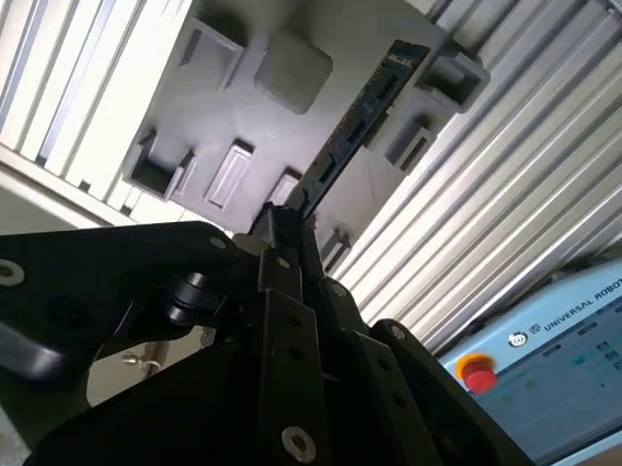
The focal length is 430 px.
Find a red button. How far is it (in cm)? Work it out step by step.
Pixel: (480, 376)
Endpoints: (471, 362), (486, 390)
Size in pixels = √((486 - 471)² + (390 - 362)²) = 32 px
Actual size ≈ 2.9 cm
Depth = focal length × actual size / size in pixels = 430 × 2.9 / 32 = 39.0 cm
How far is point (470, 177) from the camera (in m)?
0.362
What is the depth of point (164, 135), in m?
0.345
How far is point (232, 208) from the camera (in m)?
0.371
